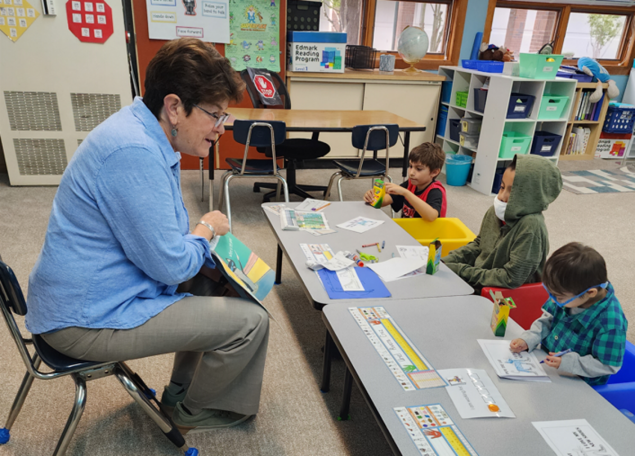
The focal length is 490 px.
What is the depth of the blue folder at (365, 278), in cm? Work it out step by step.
Edge pixels: (315, 271), (390, 296)
Physical size: about 28.2 cm
Size in pixels = sqrt((390 - 315)^2 + (296 - 271)^2) = 79 px
Depth = focal length * physical size / size in pixels = 490 * 28.2 / 79 = 174.9 cm
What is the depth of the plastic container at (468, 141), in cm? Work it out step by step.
Edge pixels: (459, 141), (478, 141)
Physical size: about 18.7 cm
Size in pixels = 478 - 459 = 19 px
Depth = focal length * physical size / size in pixels = 490 * 18.7 / 19 = 482.3 cm
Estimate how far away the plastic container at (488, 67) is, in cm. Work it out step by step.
Edge pixels: (476, 65), (503, 67)
Physical size: about 26.0 cm
Size in pixels = sqrt((503 - 476)^2 + (67 - 65)^2) = 27 px
Depth = focal length * physical size / size in pixels = 490 * 26.0 / 27 = 471.9 cm
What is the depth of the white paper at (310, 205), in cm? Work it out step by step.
Edge pixels: (295, 208), (330, 202)
Physical size: about 18.7 cm
Size in pixels = sqrt((330 - 295)^2 + (208 - 202)^2) = 36 px
Depth = focal length * physical size / size in pixels = 490 * 18.7 / 36 = 254.5 cm
